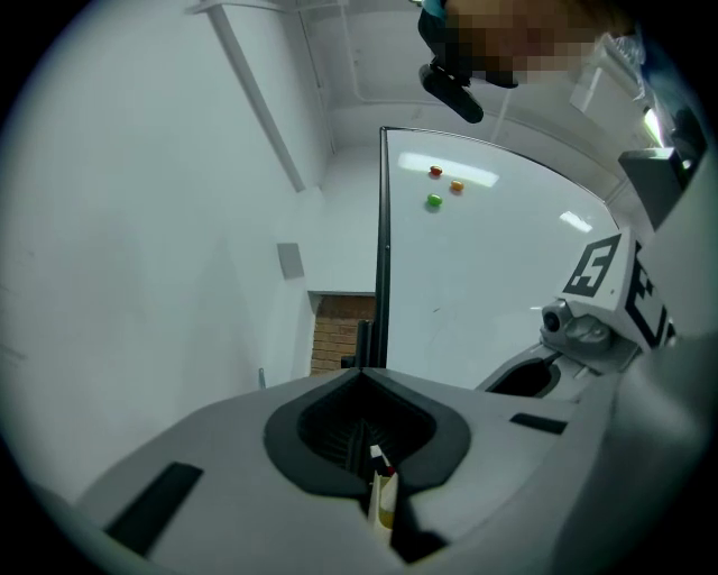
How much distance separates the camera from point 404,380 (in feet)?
0.284

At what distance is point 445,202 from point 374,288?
2.345 ft

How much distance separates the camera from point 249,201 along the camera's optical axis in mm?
674

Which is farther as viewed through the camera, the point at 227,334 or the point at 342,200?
the point at 342,200

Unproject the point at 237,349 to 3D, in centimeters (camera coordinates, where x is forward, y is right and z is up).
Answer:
(62.8, -53.8, -27.6)

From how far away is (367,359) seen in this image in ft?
0.626

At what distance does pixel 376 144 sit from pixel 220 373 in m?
2.209

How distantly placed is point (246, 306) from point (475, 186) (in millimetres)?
921

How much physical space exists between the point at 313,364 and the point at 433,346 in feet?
3.180

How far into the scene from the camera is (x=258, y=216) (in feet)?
2.441

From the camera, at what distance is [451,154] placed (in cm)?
33.2

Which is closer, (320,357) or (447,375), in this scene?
(447,375)

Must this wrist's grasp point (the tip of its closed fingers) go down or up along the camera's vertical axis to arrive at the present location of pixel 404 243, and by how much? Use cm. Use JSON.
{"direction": "up", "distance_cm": 12.2}

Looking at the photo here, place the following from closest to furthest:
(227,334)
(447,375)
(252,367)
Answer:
1. (447,375)
2. (227,334)
3. (252,367)

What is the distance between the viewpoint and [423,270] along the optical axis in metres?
0.235

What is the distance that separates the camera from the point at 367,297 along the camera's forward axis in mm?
1088

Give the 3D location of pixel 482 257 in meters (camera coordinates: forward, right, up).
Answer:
(0.235, 0.199, 0.048)

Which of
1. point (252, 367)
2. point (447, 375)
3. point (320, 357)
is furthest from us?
point (320, 357)

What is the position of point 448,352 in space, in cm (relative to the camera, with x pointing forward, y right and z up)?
(19.6, 11.5, -8.3)

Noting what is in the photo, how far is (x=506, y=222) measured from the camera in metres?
0.254

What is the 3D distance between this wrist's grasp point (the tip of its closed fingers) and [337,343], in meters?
0.968

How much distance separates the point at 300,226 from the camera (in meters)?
0.982

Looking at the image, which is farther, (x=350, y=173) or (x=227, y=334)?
(x=350, y=173)

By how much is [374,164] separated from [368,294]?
1226 mm

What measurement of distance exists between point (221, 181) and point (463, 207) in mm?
829

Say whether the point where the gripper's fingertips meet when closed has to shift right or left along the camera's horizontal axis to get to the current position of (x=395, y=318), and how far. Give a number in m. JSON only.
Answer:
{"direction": "right", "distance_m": 0.039}

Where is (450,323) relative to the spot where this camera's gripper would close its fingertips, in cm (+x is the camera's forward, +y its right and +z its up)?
(9.8, 11.4, 0.5)
